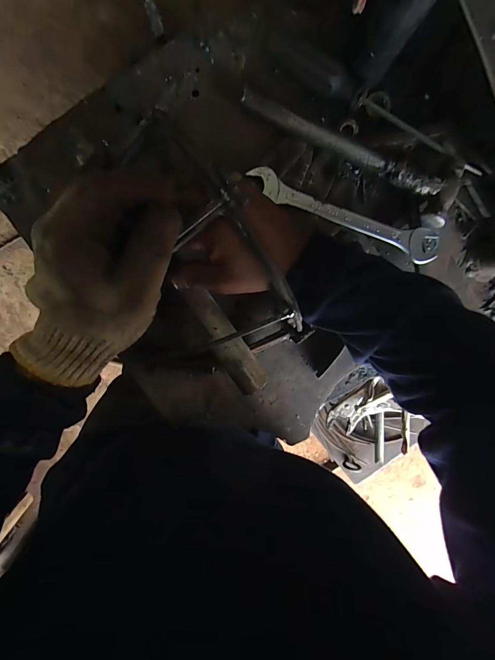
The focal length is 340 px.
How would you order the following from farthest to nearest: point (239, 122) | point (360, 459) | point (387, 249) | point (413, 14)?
1. point (360, 459)
2. point (387, 249)
3. point (239, 122)
4. point (413, 14)

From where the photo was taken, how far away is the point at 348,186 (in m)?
0.37

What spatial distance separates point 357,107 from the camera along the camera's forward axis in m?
0.35

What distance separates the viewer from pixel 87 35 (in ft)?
3.62

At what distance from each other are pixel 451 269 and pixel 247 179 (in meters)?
0.26

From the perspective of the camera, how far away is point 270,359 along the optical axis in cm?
38.5

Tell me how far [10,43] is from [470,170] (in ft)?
4.83

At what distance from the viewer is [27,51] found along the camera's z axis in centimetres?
109.5

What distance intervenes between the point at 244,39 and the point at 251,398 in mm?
385

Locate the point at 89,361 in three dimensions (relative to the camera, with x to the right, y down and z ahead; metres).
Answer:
(-0.106, 0.021, 0.230)

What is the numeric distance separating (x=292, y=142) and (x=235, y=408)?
0.944 feet

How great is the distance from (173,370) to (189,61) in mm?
315

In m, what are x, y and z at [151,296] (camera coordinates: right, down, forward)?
(-0.062, -0.021, 0.220)

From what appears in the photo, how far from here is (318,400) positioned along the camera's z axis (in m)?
0.39

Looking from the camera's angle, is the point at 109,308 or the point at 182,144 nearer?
the point at 109,308

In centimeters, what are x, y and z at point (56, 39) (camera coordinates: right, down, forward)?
(-61.1, -93.0, 109.6)

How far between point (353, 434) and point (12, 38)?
1.57 metres

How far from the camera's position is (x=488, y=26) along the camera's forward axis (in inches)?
11.81

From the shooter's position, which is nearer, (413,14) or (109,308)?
(109,308)

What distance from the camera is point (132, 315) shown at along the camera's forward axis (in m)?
0.22

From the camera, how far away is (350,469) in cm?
72.3

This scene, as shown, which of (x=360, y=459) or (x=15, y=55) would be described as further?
(x=15, y=55)

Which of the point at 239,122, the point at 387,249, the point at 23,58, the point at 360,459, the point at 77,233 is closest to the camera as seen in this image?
the point at 77,233
